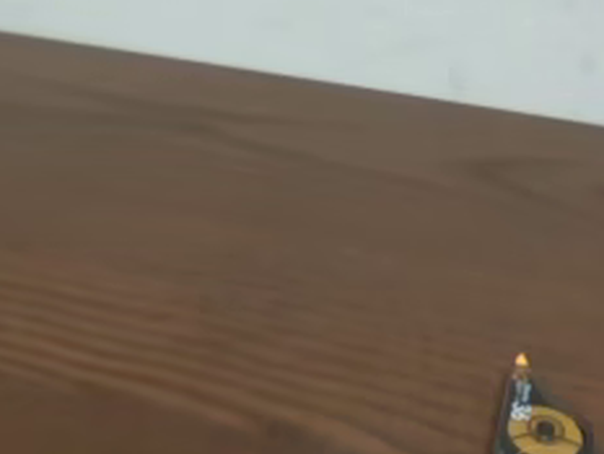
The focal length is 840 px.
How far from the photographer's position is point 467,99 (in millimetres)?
625

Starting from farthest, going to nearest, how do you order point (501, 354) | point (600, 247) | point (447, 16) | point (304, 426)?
point (447, 16), point (600, 247), point (501, 354), point (304, 426)

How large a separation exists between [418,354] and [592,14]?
0.32 metres

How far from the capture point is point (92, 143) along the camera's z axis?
52.6 centimetres

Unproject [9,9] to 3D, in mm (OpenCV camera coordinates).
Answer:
(-236, -177, 701)

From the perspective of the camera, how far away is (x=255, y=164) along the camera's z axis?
511 millimetres

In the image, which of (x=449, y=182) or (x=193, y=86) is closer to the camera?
(x=449, y=182)

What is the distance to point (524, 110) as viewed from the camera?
61.7 centimetres

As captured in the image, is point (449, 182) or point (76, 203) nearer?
point (76, 203)

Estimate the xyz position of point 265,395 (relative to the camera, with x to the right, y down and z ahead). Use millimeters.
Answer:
(-14, 68, 345)

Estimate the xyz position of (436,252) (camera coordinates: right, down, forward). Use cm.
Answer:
(7.1, 1.3, 43.8)

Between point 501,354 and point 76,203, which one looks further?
point 76,203

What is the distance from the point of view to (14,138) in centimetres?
52.8

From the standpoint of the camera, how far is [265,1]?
634 mm

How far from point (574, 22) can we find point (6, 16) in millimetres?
451

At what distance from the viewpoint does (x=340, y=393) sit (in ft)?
1.14

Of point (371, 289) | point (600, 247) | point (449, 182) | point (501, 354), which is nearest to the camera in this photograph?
point (501, 354)

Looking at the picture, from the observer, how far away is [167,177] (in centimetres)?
49.5

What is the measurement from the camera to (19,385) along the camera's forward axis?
0.35 metres

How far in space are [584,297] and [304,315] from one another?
0.14 meters

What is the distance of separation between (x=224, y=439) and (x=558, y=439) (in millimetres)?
127

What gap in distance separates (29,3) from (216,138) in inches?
10.08

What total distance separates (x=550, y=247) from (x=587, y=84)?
0.20 meters
